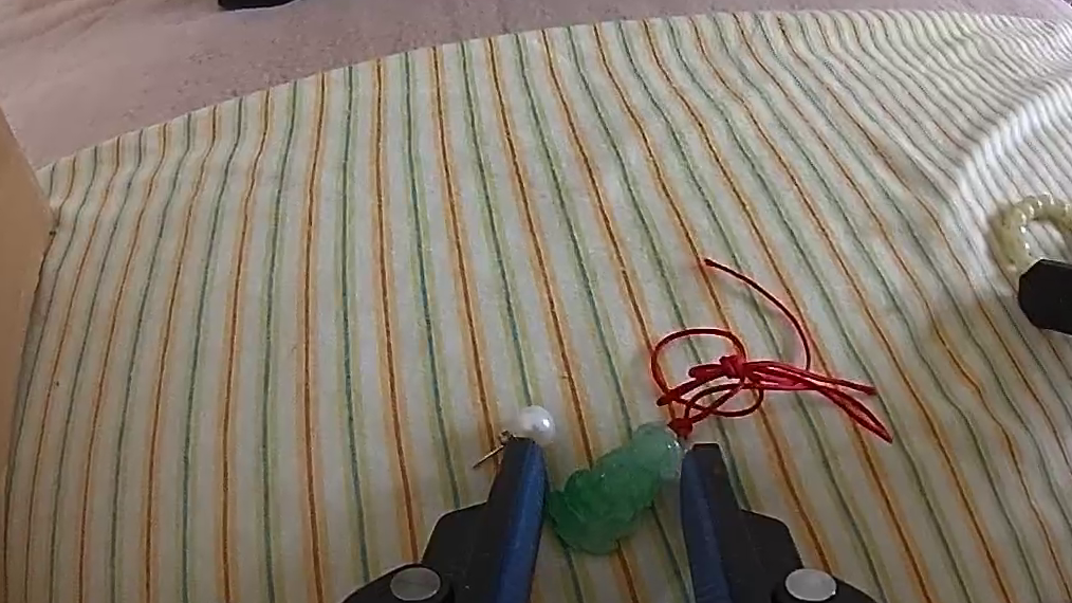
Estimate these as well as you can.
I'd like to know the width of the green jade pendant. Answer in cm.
1.3 cm
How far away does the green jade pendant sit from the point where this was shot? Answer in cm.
11.2 cm
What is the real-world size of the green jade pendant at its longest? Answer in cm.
2.9 cm
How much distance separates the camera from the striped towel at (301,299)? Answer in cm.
14.1 cm
